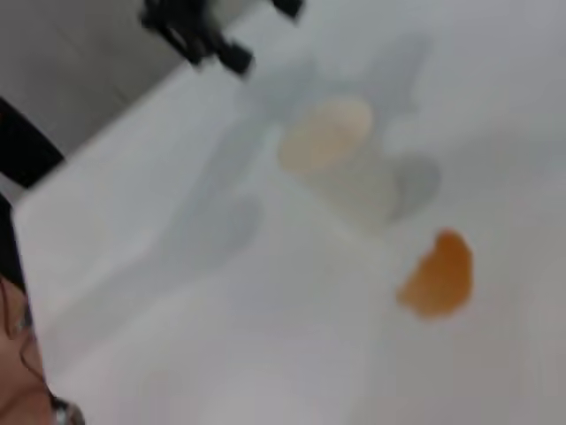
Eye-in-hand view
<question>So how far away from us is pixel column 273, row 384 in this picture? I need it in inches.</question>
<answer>14.1 in.</answer>
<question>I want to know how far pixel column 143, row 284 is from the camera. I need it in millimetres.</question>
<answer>502 mm or so.</answer>
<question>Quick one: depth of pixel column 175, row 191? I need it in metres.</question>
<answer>Somewhere near 0.590 m.</answer>
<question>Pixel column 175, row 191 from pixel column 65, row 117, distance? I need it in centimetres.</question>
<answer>roughly 122.2 cm</answer>
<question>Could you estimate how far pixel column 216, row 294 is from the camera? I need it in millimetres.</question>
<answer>444 mm, roughly.</answer>
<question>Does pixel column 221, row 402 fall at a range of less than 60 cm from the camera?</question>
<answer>yes</answer>
